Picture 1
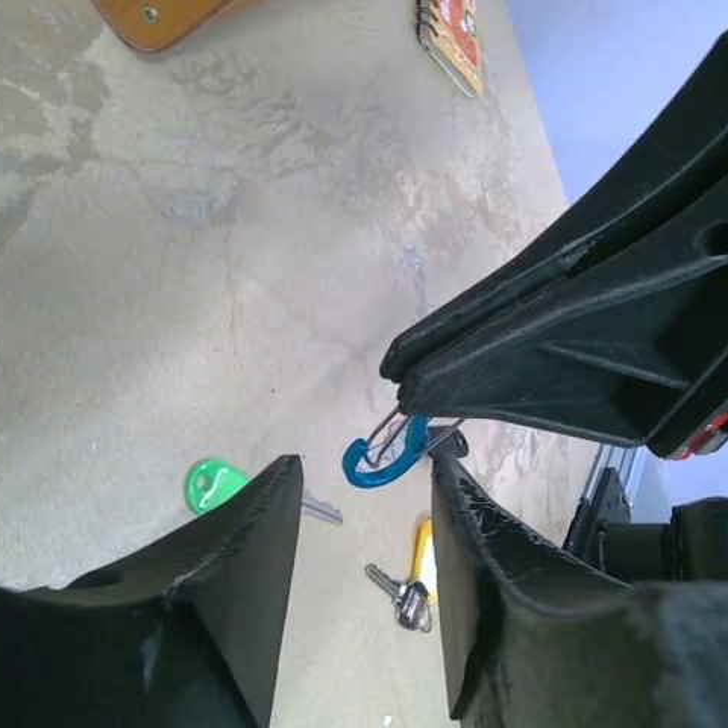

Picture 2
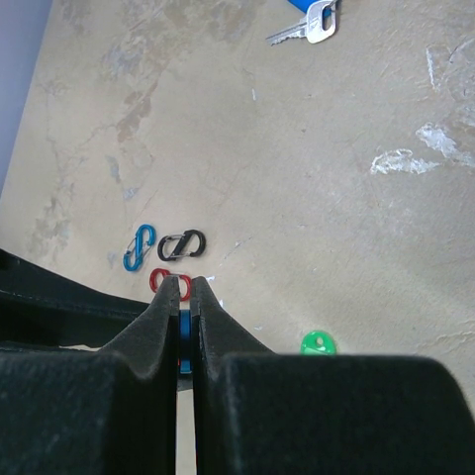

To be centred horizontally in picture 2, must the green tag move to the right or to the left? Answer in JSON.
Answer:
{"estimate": "left"}
